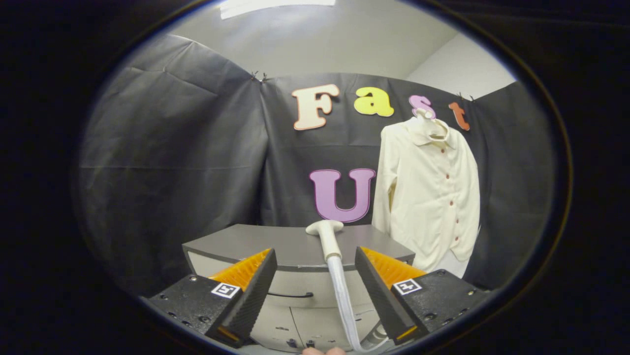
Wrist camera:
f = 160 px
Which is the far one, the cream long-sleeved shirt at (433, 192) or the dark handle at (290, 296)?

the cream long-sleeved shirt

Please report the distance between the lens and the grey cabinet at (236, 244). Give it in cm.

about 32 centimeters

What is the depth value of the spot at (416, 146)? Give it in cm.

about 43 centimeters

